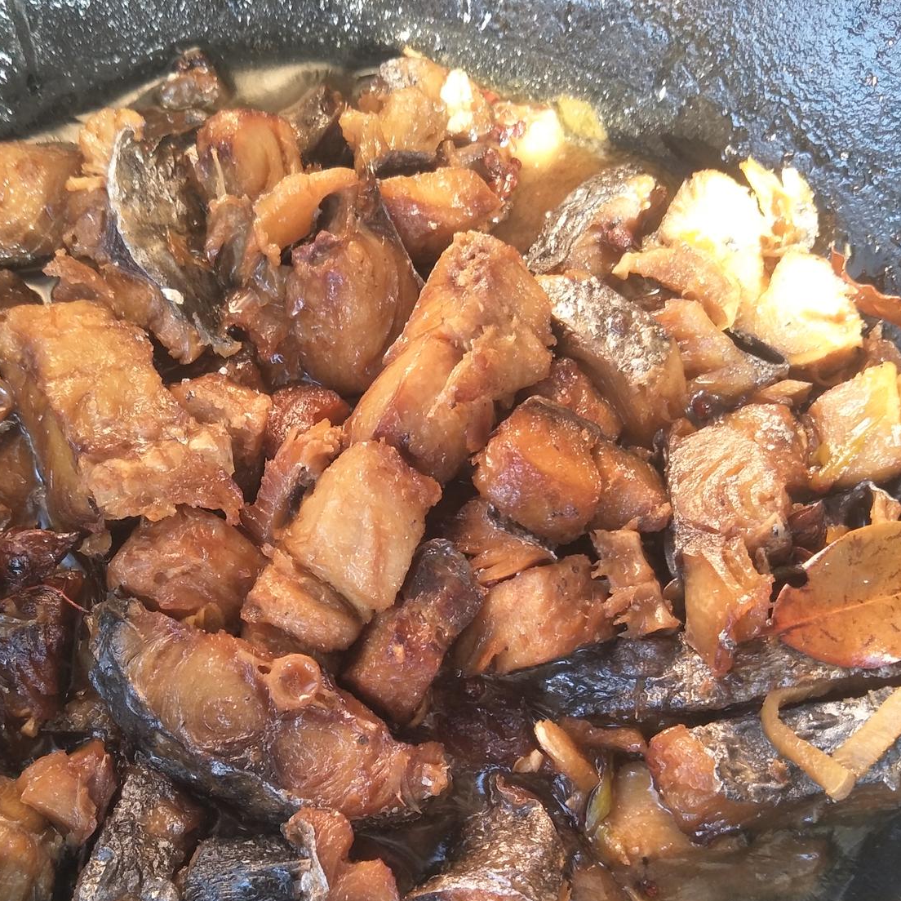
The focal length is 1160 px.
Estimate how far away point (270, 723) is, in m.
0.198
